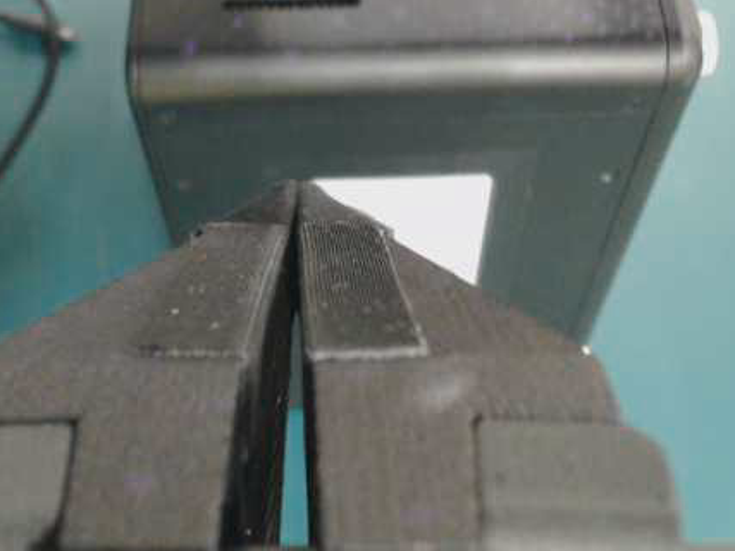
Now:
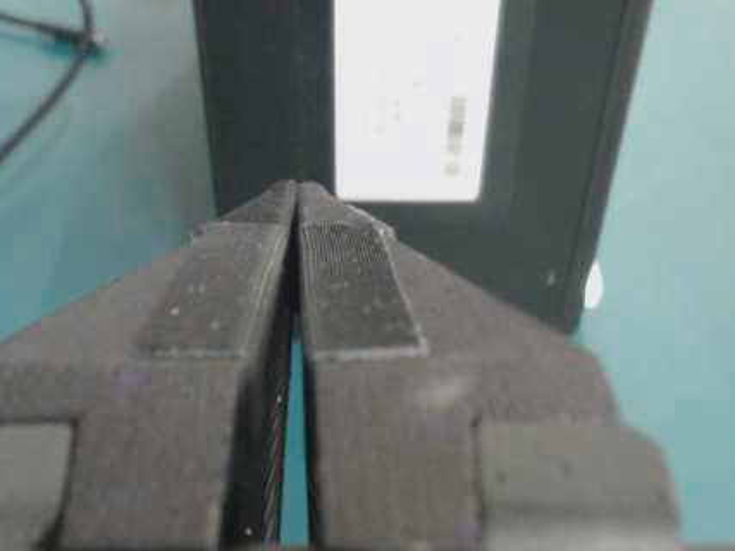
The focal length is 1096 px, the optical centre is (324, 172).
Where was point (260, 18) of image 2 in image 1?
hidden
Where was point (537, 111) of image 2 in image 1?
[527, 274]
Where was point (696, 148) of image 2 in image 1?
[692, 160]
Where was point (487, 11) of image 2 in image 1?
[474, 212]
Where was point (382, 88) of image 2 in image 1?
hidden
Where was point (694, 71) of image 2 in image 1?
hidden
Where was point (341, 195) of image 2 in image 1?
hidden
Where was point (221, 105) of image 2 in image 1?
hidden
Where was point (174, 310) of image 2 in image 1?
on the gripper
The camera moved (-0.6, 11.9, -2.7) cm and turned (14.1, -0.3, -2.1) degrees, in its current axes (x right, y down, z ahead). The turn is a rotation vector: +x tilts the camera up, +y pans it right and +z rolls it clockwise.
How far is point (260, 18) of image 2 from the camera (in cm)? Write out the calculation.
Match in image 1: hidden, so can't triangulate
Depth ≈ 28.9 cm
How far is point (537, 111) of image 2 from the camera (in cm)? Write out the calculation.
Match in image 1: (527, 274)
Lens distortion: small
Without the rotation = (527, 274) rotated by (-14.1, 0.3, 2.1) degrees = (535, 567)
Shift in y = 567 - 111 = 456 px
Pixels from centre = 567 - 172 = 395 px
Depth = (focal length × move down - pixels from centre × move ahead) / shift = (1096 × 11.9 - 395 × (-2.7)) / 456 = (13042.4 - (-1066.5)) / 456 = 14108.9 / 456 = 30.9 cm
